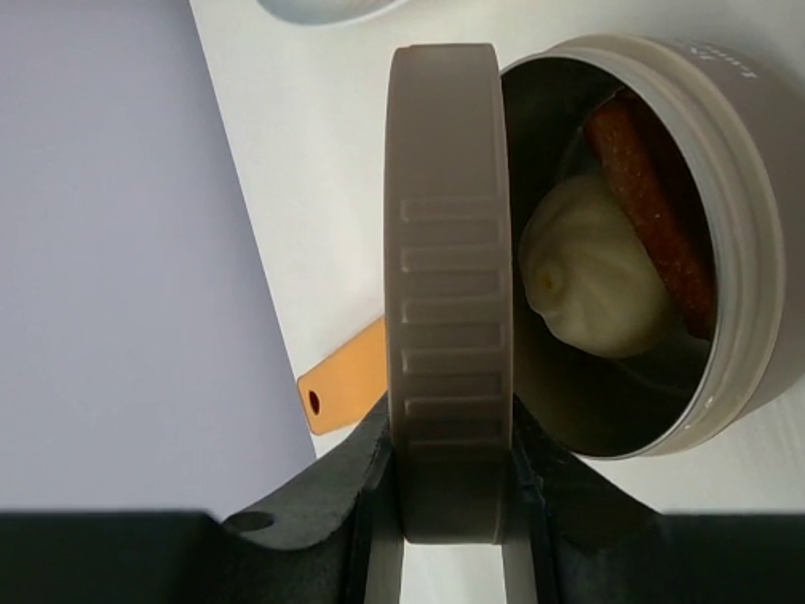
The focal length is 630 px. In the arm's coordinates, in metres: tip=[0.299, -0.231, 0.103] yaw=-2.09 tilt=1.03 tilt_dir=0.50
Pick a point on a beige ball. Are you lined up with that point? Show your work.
Beige ball: pixel (590, 270)
Going straight down, the gripper lands at: (640, 346)
Error right in the image ≈ -0.012 m
Error up in the image ≈ 0.022 m
Image right, in the arm's axes = (cos(yaw), sin(yaw)) = (cos(-2.09), sin(-2.09)) = (-0.496, -0.868)
Image up, in the arm's axes = (-sin(yaw), cos(yaw)) = (0.868, -0.496)
Move = error right * image right + error up * image up = -0.012 * (-0.496, -0.868) + 0.022 * (0.868, -0.496) = (0.025, 0.000) m
Target = tip + move = (0.299, -0.231) + (0.025, 0.000) = (0.324, -0.231) m
Distance to move = sqrt(0.025^2 + 0.000^2) = 0.025 m
Lined up (within 0.02 m)? 0.025 >= 0.02, so no
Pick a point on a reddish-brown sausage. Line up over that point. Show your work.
Reddish-brown sausage: pixel (650, 214)
Going straight down, the gripper lands at: (640, 346)
Error right in the image ≈ 0.007 m
Error up in the image ≈ 0.042 m
Image right, in the arm's axes = (cos(yaw), sin(yaw)) = (cos(-2.09), sin(-2.09)) = (-0.496, -0.868)
Image up, in the arm's axes = (-sin(yaw), cos(yaw)) = (0.868, -0.496)
Move = error right * image right + error up * image up = 0.007 * (-0.496, -0.868) + 0.042 * (0.868, -0.496) = (0.033, -0.027) m
Target = tip + move = (0.299, -0.231) + (0.033, -0.027) = (0.332, -0.258) m
Distance to move = sqrt(0.033^2 + (-0.027)^2) = 0.043 m
Lined up before moving (within 0.02 m)? 0.043 >= 0.02, so no
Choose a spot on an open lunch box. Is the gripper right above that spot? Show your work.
Open lunch box: pixel (767, 245)
Going straight down, the gripper lands at: (640, 346)
Error right in the image ≈ 0.040 m
Error up in the image ≈ 0.043 m
Image right, in the arm's axes = (cos(yaw), sin(yaw)) = (cos(-2.09), sin(-2.09)) = (-0.496, -0.868)
Image up, in the arm's axes = (-sin(yaw), cos(yaw)) = (0.868, -0.496)
Move = error right * image right + error up * image up = 0.040 * (-0.496, -0.868) + 0.043 * (0.868, -0.496) = (0.017, -0.056) m
Target = tip + move = (0.299, -0.231) + (0.017, -0.056) = (0.316, -0.287) m
Distance to move = sqrt(0.017^2 + (-0.056)^2) = 0.059 m
Lined up (within 0.02 m)? 0.059 >= 0.02, so no
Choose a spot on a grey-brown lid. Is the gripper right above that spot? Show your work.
Grey-brown lid: pixel (451, 282)
Going straight down, the gripper lands at: (640, 346)
Error right in the image ≈ 0.026 m (measured parallel to the ground, though from here the point appears left of the landing spot)
Error up in the image ≈ 0.044 m
Image right, in the arm's axes = (cos(yaw), sin(yaw)) = (cos(-2.09), sin(-2.09)) = (-0.496, -0.868)
Image up, in the arm's axes = (-sin(yaw), cos(yaw)) = (0.868, -0.496)
Move = error right * image right + error up * image up = 0.026 * (-0.496, -0.868) + 0.044 * (0.868, -0.496) = (0.025, -0.044) m
Target = tip + move = (0.299, -0.231) + (0.025, -0.044) = (0.324, -0.275) m
Distance to move = sqrt(0.025^2 + (-0.044)^2) = 0.051 m
Lined up (within 0.02 m)? 0.051 >= 0.02, so no
